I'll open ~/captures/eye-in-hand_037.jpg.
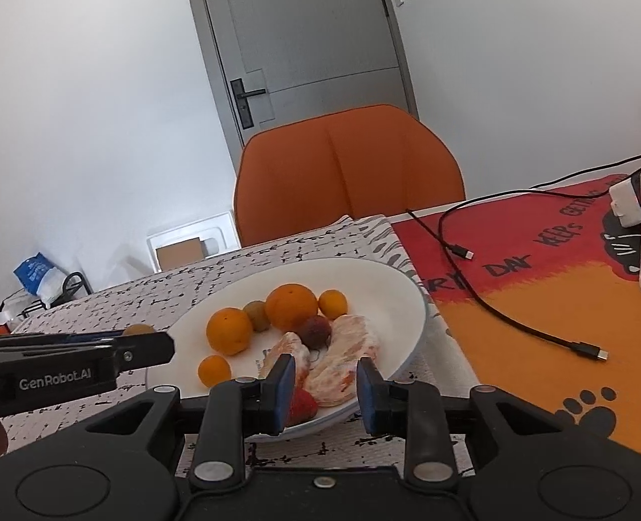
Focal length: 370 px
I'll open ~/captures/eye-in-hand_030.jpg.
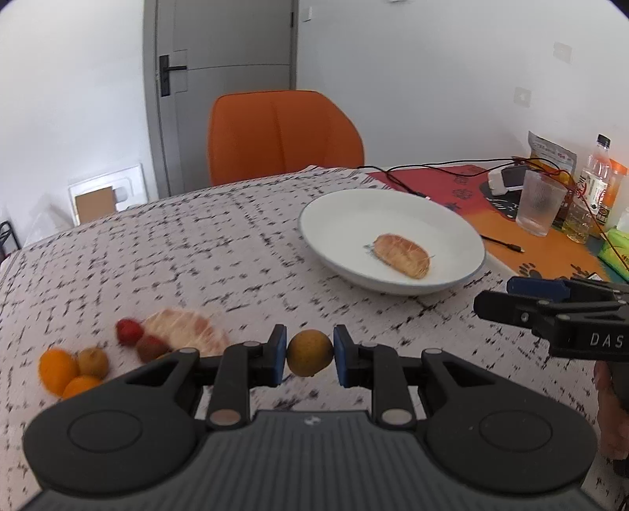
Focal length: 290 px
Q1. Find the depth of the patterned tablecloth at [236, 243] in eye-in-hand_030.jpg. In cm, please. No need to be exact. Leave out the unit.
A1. 33

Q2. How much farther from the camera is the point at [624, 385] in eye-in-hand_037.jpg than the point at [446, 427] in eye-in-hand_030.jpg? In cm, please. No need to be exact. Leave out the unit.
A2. 12

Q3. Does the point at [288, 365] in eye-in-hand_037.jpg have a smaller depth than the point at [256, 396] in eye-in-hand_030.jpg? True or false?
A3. True.

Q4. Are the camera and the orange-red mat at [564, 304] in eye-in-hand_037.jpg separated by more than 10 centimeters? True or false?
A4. True.

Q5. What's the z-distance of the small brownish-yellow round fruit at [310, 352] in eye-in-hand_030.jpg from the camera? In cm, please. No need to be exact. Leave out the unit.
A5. 12

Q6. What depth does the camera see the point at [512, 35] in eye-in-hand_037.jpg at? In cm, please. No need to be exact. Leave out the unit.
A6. 73

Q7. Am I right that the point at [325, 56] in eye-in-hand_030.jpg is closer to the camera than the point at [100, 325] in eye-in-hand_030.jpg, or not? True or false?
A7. False.

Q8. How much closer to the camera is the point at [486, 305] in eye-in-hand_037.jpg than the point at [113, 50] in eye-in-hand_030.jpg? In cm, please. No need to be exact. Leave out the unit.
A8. 64

